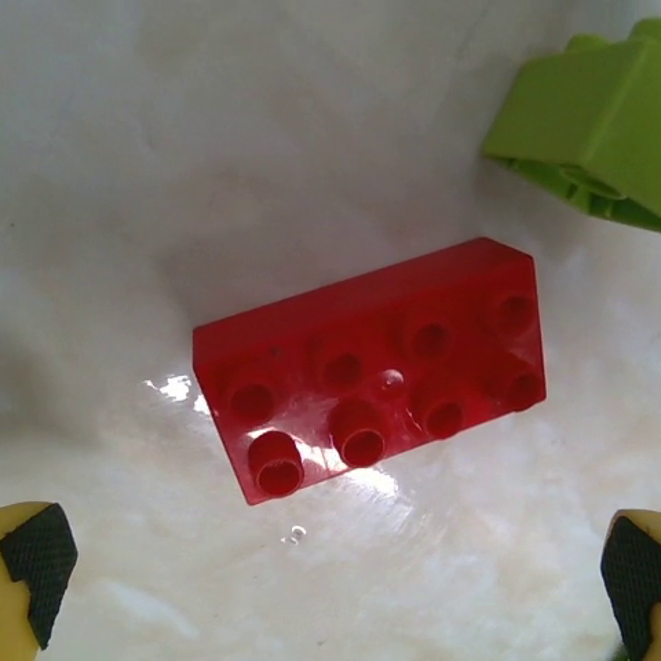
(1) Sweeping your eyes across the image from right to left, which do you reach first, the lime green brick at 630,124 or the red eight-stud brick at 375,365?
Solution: the lime green brick
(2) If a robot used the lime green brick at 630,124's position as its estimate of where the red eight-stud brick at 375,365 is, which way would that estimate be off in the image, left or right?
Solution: right
